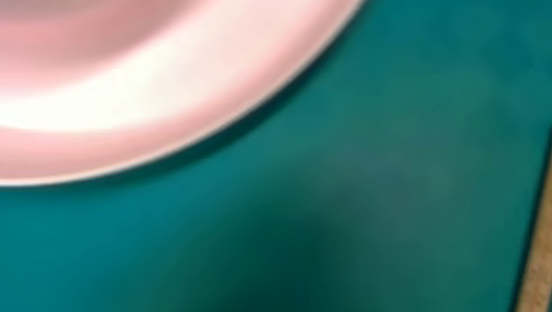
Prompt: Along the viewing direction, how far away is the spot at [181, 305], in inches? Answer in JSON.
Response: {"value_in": 5.8}

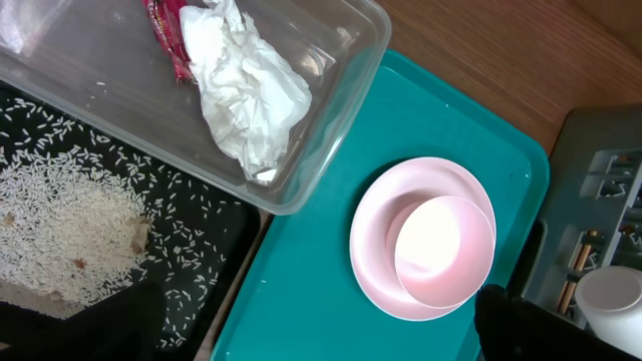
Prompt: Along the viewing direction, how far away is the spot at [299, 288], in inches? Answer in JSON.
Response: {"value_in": 14.0}

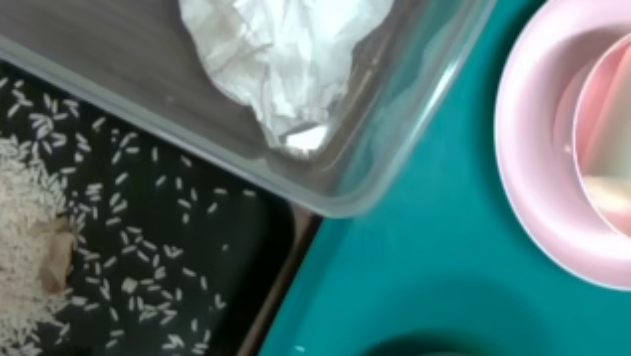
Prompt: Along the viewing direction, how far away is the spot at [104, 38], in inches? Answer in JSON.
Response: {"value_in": 13.0}

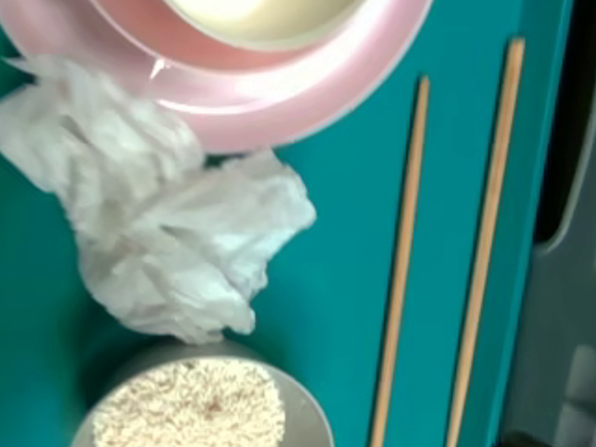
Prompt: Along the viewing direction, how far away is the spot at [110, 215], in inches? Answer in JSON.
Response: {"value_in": 9.0}

